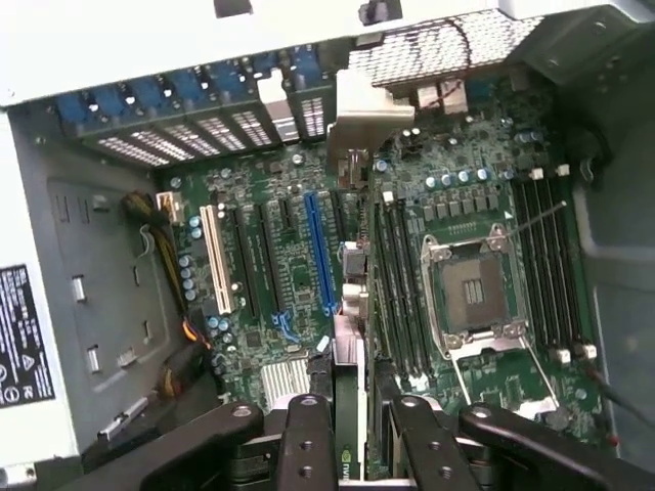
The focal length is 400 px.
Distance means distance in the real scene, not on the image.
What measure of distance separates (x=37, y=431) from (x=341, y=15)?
23.5 centimetres

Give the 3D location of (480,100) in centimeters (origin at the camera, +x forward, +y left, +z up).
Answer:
(31.7, -12.2, 11.9)

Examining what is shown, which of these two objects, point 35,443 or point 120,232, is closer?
point 35,443

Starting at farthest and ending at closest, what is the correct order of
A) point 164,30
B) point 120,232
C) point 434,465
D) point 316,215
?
1. point 316,215
2. point 120,232
3. point 164,30
4. point 434,465

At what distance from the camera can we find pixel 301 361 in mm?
323

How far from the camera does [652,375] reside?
26.9 centimetres

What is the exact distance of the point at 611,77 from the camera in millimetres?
253

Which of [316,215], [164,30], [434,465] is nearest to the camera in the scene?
[434,465]

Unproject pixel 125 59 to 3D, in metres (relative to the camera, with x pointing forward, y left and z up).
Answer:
(0.174, 0.088, 0.083)

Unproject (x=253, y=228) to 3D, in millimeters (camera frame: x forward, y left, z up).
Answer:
(325, 59, 18)

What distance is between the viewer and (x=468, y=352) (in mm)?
313

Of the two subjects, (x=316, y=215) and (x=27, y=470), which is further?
(x=316, y=215)

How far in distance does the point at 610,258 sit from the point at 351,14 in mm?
255

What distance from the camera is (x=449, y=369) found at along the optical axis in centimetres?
32.5

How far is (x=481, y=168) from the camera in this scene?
12.62 inches

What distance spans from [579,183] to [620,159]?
4.7 cm

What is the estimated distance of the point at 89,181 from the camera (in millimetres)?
236

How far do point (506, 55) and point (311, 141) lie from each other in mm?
150

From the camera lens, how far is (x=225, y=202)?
324 millimetres

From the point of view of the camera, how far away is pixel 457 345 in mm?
317

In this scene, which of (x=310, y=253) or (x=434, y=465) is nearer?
(x=434, y=465)

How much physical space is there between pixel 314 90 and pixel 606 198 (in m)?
0.227

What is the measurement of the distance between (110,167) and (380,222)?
0.196 meters
